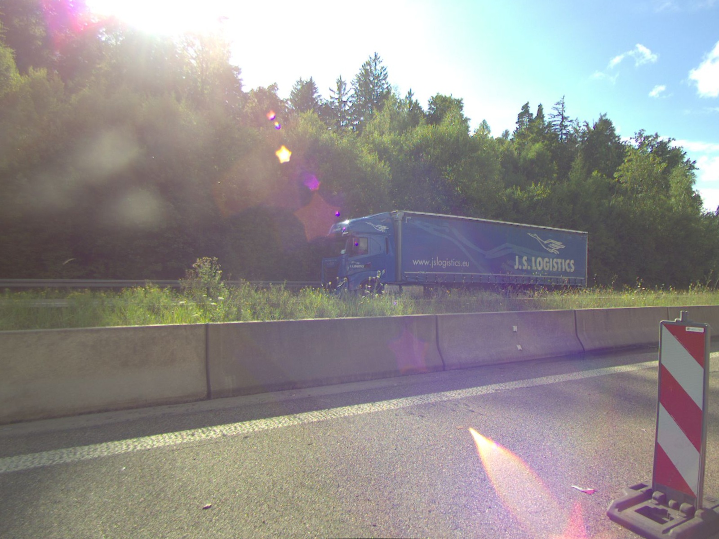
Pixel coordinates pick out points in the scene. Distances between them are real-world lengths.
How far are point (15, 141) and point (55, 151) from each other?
1603mm

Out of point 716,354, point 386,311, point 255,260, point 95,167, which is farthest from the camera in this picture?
point 255,260

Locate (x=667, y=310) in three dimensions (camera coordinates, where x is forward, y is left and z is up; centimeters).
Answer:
(1050, -752, -97)

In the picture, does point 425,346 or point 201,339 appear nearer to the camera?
point 201,339

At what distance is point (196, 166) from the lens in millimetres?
25430

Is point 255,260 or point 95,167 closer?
point 95,167

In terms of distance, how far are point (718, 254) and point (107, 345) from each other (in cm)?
7743

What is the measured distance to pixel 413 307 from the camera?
26.0 ft

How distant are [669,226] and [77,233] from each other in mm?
55394

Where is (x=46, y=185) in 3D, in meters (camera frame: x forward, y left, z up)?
(21.48, 14.74, 3.81)

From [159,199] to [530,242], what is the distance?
20.2 meters

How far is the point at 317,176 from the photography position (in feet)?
92.9

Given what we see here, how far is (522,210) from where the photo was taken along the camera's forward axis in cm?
4330

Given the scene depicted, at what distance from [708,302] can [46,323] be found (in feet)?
47.4

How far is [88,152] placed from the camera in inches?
877

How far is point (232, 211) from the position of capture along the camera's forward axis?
1052 inches

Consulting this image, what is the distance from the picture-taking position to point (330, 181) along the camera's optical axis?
2932cm

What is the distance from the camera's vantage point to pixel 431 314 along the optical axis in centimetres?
711

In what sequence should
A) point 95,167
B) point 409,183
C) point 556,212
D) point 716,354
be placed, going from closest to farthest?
1. point 716,354
2. point 95,167
3. point 409,183
4. point 556,212

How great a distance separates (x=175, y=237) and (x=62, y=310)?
19410 millimetres

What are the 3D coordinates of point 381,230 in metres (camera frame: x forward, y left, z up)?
(19.51, -0.98, 1.64)

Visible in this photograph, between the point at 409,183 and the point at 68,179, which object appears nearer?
the point at 68,179

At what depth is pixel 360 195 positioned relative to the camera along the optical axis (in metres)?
30.0
